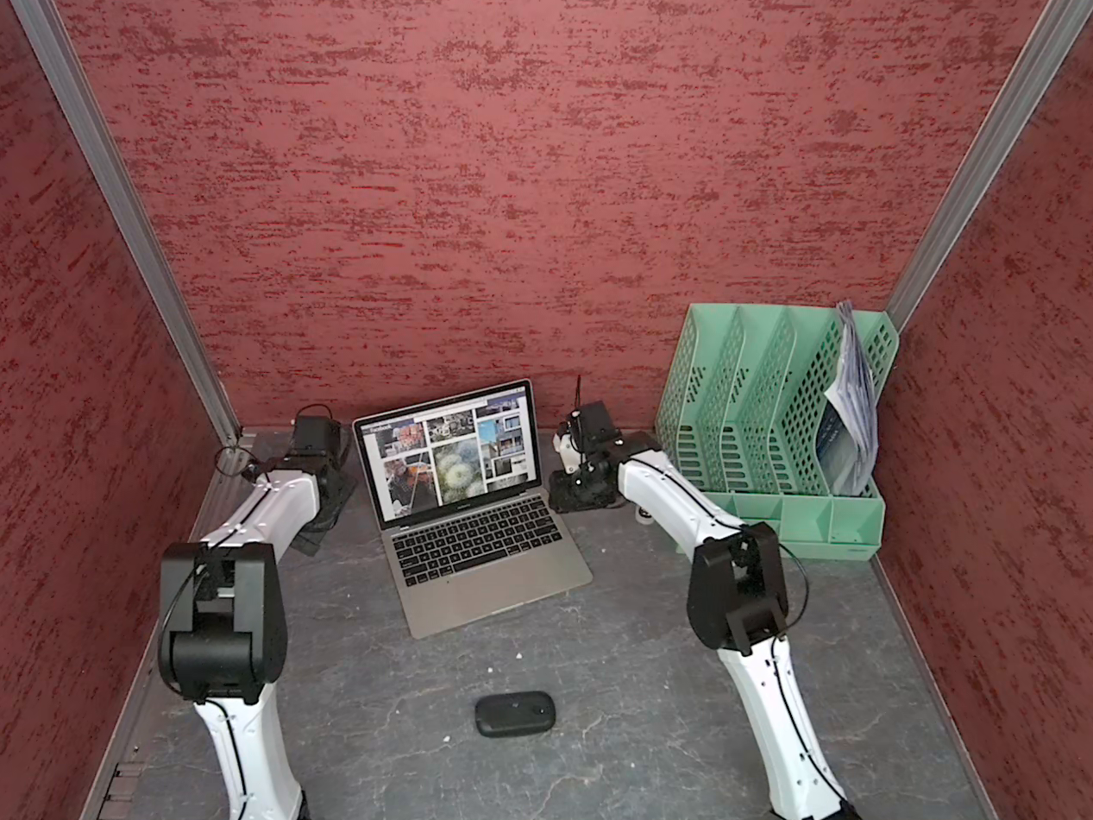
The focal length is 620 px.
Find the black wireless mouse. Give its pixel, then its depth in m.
(506, 712), 0.868 m
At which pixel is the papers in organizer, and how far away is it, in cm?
(848, 433), 96.2 cm
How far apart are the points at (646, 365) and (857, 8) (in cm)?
55.9
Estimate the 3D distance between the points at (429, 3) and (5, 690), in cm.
92.6
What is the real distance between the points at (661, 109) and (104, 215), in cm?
78.2
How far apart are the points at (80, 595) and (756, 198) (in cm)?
109.5
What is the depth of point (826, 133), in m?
0.840
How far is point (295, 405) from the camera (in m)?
1.216
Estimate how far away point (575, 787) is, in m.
0.824
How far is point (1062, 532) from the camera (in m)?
0.752
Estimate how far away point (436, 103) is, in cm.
81.0
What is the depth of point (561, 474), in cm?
99.4
